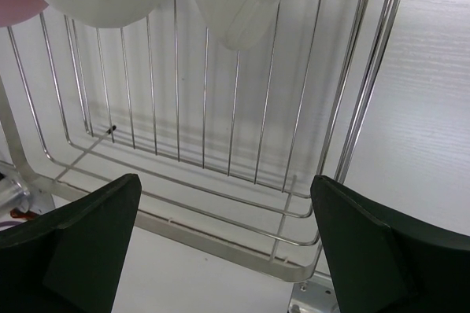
[request] How far is the dish rack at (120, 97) in front of your fingers, counting only the direction they point? Give it in centimetres.
[reply] 19.4
[request] My fingers vs the dish rack: how far apart, left to right? Give it in centimetres. Use signs: + is left.
[reply] 12.2
